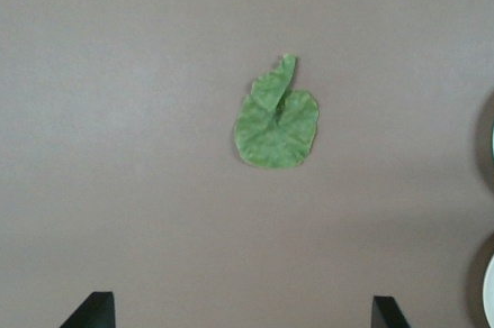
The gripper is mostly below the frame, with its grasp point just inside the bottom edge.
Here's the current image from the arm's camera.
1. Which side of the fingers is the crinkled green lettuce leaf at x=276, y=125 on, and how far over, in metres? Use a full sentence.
I need to move sideways to line up with the crinkled green lettuce leaf at x=276, y=125, and the move is 0.016 m right.
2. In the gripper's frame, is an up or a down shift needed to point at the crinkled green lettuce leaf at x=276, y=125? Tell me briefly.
You'd move up.
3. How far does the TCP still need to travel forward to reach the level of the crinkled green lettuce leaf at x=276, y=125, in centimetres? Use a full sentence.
In the gripper's forward direction, the gap from the tips to the crinkled green lettuce leaf at x=276, y=125 measures 40.6 cm.
